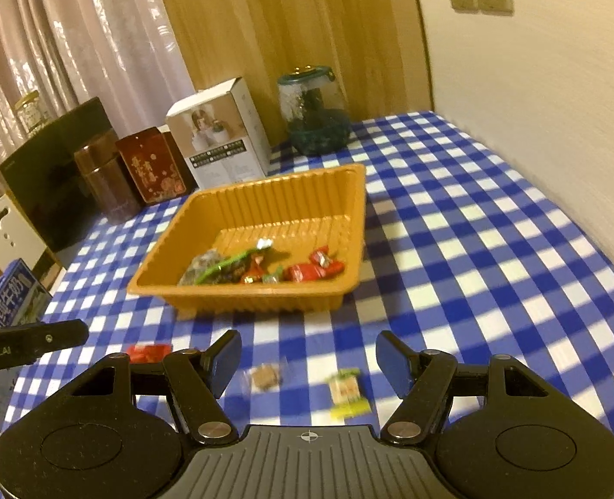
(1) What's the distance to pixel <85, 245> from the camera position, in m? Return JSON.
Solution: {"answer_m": 0.617}
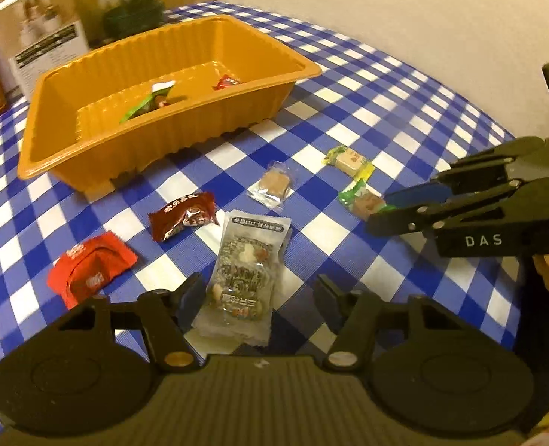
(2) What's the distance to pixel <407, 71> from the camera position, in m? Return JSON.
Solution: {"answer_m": 0.402}
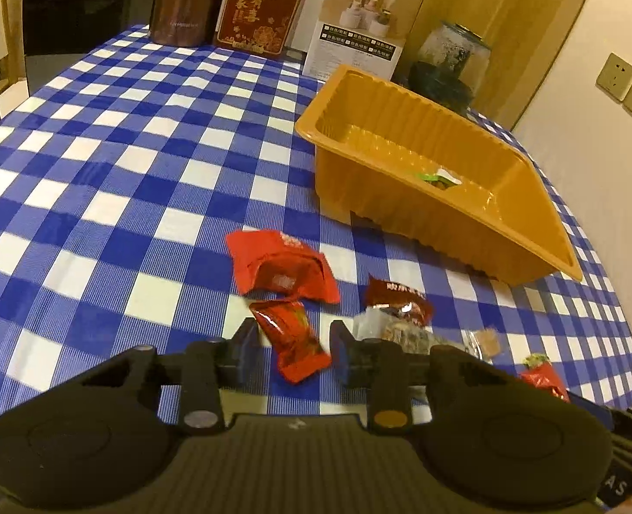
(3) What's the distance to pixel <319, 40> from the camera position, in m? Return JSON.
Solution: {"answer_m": 0.399}
